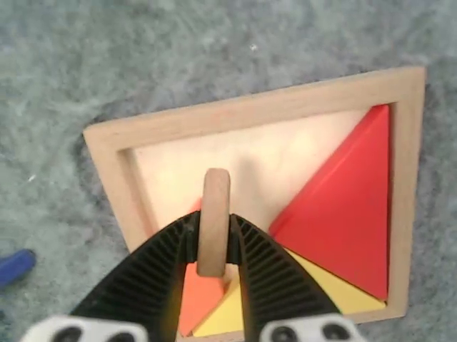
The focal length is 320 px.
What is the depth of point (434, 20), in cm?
11.6
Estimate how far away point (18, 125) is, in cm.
12.4
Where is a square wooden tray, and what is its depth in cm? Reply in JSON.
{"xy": [250, 107], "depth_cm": 11.9}
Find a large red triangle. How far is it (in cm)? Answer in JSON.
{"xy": [343, 206], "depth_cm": 13.5}
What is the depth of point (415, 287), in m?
0.165
